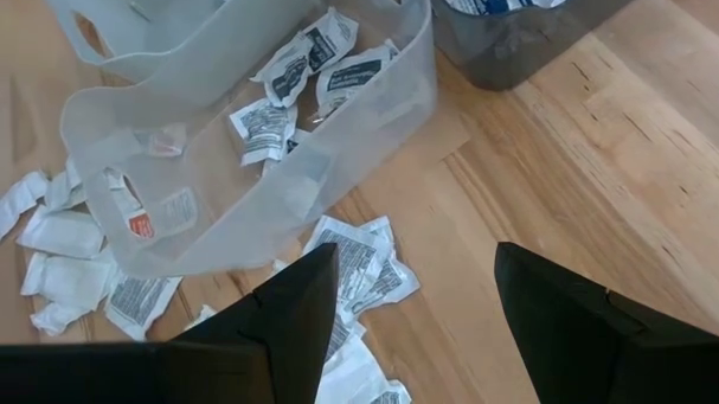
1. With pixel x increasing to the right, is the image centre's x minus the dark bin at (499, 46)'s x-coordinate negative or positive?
Negative
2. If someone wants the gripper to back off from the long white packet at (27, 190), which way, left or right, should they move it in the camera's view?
Right
